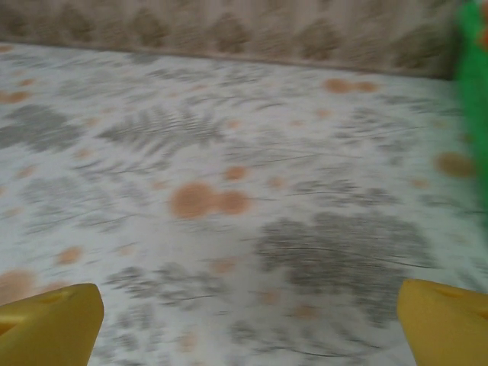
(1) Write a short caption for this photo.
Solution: Gripper above a leaf-patterned surface
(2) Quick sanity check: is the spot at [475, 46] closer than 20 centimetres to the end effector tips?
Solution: no
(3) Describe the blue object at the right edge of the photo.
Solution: The object at the right edge is green, not blue, and only part of it is in view.
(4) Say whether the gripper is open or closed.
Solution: The gripper is open.
